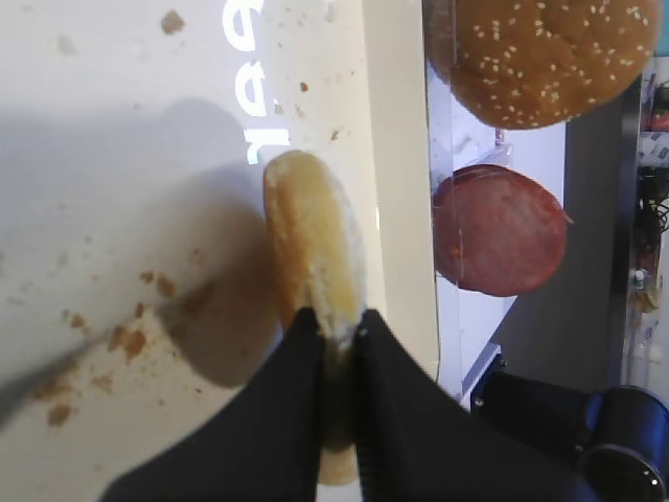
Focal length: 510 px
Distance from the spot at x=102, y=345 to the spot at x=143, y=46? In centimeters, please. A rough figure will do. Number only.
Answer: 8
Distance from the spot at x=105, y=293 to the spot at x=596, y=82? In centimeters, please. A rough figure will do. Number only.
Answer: 20
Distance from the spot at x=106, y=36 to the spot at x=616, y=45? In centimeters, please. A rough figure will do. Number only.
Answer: 19
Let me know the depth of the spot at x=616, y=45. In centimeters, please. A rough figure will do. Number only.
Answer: 21
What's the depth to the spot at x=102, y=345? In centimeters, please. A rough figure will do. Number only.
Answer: 13
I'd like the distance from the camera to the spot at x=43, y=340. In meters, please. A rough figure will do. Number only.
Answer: 0.12
